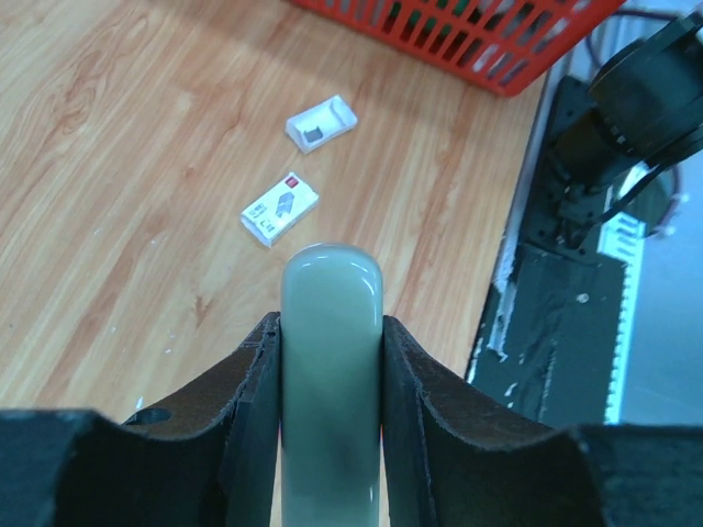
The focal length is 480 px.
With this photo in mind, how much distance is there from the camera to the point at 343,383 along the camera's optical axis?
4.91 inches

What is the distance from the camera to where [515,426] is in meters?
0.070

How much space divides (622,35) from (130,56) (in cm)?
51.0

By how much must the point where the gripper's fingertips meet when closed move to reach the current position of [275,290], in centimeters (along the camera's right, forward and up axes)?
(-5.2, 20.8, -0.2)

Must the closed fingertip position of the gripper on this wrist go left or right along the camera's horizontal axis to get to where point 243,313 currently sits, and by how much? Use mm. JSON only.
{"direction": "left", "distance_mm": 74}

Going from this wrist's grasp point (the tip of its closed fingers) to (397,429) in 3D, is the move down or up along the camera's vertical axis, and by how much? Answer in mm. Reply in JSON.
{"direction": "down", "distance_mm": 18}

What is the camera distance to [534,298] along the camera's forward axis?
0.402 meters

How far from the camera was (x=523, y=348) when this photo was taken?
1.263ft

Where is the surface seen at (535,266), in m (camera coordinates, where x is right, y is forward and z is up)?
(0.158, 0.413, -0.003)

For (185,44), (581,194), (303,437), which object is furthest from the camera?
(581,194)

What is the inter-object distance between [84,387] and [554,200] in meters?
0.404

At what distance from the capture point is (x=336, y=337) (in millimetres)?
124

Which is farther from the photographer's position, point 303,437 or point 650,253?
point 650,253

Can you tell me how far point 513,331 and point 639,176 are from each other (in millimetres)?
221

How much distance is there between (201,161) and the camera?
0.377 meters

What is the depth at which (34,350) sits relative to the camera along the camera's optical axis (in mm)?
306

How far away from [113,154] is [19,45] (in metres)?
0.125

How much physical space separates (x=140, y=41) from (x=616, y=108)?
0.383 meters

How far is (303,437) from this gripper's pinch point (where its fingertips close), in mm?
37

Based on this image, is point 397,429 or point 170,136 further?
point 170,136

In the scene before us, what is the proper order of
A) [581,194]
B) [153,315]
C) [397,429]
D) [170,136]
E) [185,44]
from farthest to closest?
[581,194] → [185,44] → [170,136] → [153,315] → [397,429]

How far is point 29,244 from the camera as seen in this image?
326mm

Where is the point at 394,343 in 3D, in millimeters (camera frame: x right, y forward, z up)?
(11, 119, -20)

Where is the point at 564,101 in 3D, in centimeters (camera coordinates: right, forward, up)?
(20.9, 47.3, 15.9)

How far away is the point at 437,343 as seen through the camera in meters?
0.373

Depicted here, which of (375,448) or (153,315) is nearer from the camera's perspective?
(375,448)

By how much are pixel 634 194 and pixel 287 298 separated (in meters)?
0.379
